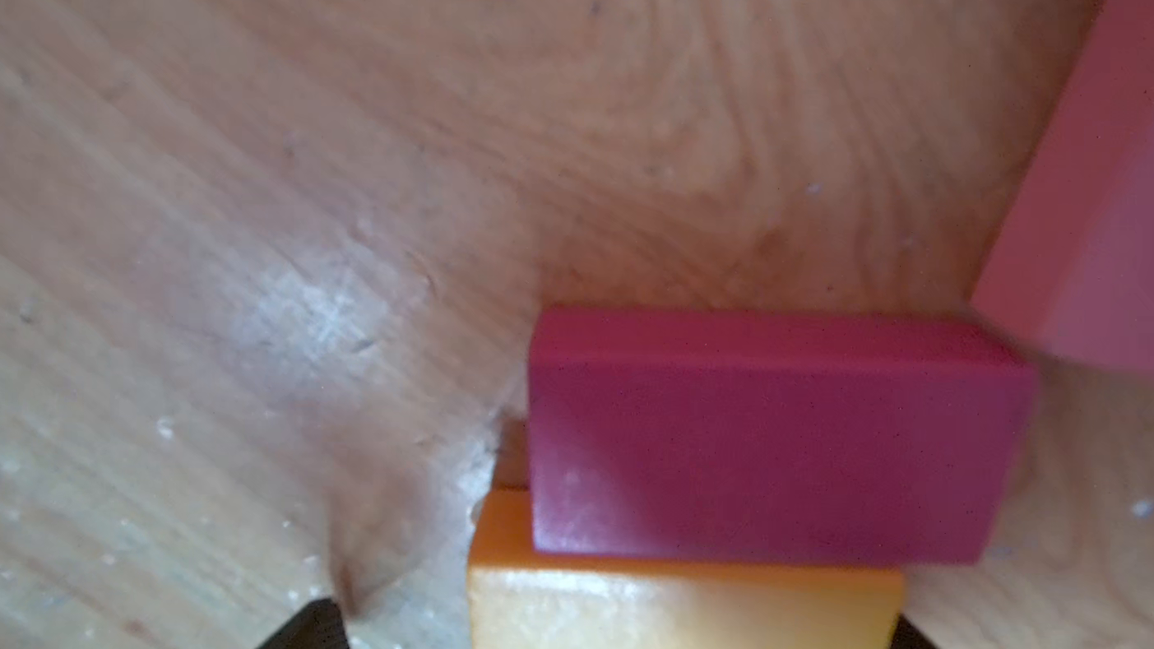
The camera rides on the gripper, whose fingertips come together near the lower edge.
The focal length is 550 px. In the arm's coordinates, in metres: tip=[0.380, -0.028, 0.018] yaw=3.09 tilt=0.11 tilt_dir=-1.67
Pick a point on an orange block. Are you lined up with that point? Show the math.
Orange block: pixel (676, 648)
Going straight down, the gripper lands at: (592, 628)
Error right in the picture ≈ 0.012 m
Error up in the picture ≈ 0.011 m (measured in the arm's xy plane; from this camera angle, the point appears below the landing spot)
Picture right, in the arm's axes = (cos(yaw), sin(yaw)) = (cos(3.09), sin(3.09)) = (-0.999, 0.052)
Picture up, in the arm's axes = (-sin(yaw), cos(yaw)) = (-0.052, -0.999)
Move = error right · picture right + error up · picture up = 0.012 · (-0.999, 0.052) + 0.011 · (-0.052, -0.999) = (-0.013, -0.010) m
Target = tip + move = (0.380, -0.028) + (-0.013, -0.010) = (0.367, -0.038) m
Length of the move = √((-0.013)² + (-0.010)²) = 0.016 m
Lined up (within 0.02 m)? 0.016 < 0.02, so yes
